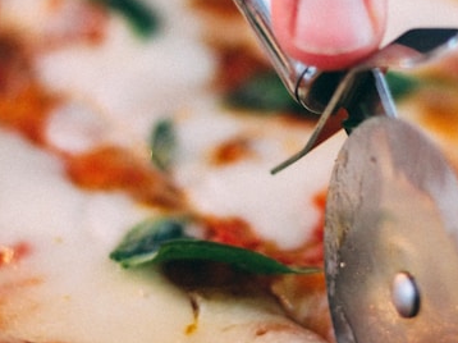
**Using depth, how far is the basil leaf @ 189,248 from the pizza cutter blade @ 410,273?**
6.9 cm.

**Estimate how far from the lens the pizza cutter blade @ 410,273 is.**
30.8 cm.

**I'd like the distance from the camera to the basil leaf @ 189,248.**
35.7 cm.

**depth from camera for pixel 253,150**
42.3 cm.

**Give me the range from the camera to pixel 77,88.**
44.9 cm.

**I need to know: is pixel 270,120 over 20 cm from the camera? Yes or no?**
Yes.

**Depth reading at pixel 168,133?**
43.2 cm.

